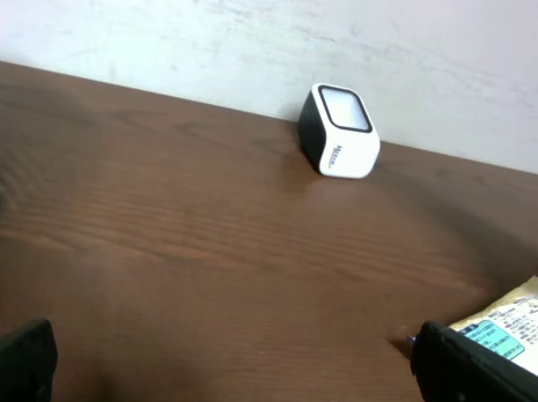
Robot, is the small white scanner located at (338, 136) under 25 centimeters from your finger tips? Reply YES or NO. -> NO
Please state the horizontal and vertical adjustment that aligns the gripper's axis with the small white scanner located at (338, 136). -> 13.6 centimeters to the right and 5.7 centimeters down
